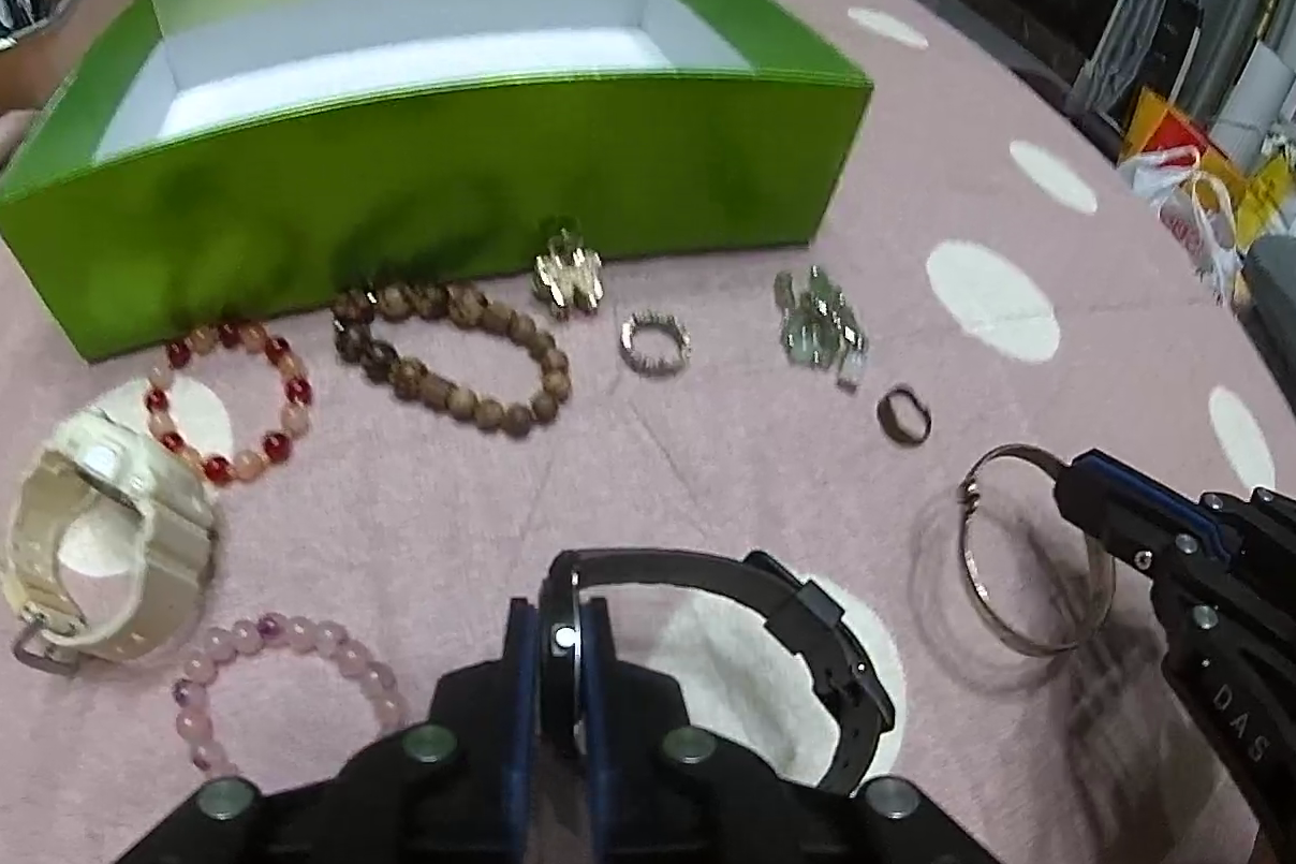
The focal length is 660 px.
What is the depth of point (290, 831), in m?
0.065
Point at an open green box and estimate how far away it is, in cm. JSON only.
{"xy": [445, 195], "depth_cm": 18.0}
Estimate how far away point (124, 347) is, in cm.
19.0
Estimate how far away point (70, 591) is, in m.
0.149
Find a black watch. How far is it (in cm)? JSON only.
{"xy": [811, 638], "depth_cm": 12.5}
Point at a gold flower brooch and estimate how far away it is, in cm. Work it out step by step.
Pixel: (571, 271)
Edges: (543, 252), (599, 308)
Size in the image = sqrt((599 - 543)**2 + (308 - 252)**2) = 79 px
Actual size ~ 2.5 cm
Depth = focal length * actual size / size in the image = 660 * 2.5 / 79 = 20.9 cm
